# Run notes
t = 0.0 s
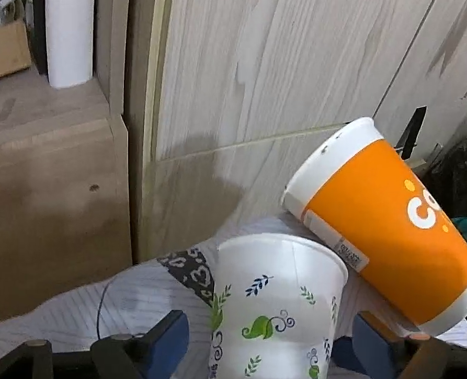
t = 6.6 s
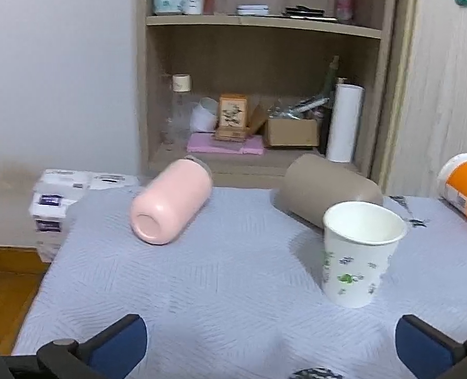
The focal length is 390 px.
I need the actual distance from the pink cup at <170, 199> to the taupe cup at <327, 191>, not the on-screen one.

Estimated: 6.6 in.

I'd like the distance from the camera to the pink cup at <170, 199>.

15.6 in.

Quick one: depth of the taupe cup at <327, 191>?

About 16.2 in from the camera.

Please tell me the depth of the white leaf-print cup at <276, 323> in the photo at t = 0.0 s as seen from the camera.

That's 6.0 in.

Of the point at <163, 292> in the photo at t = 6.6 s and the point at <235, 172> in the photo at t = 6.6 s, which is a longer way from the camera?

The point at <235, 172> in the photo at t = 6.6 s.

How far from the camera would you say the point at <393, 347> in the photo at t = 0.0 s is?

About 3.9 in.

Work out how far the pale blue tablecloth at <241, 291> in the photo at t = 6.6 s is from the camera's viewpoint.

Around 13.7 in.

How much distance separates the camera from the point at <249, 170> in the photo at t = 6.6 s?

31.7 in, roughly.

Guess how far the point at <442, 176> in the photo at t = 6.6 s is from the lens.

I'd say 20.3 in.

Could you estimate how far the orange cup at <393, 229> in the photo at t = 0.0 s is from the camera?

8.1 in from the camera.

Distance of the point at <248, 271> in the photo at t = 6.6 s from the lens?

About 14.7 in from the camera.

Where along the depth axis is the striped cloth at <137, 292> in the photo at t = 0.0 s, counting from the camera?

Its depth is about 8.2 in.

